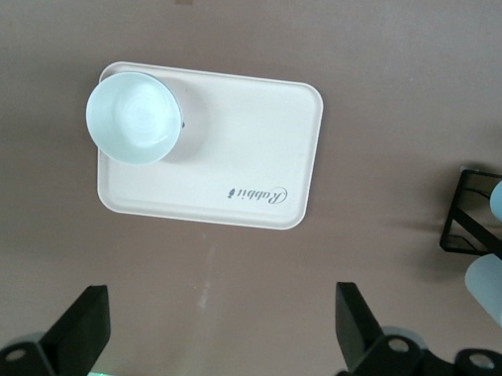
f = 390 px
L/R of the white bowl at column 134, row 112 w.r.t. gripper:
left
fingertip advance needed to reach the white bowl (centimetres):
36.3
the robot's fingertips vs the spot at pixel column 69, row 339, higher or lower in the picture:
higher
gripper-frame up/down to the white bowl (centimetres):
up by 7.6
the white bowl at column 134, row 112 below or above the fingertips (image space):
above
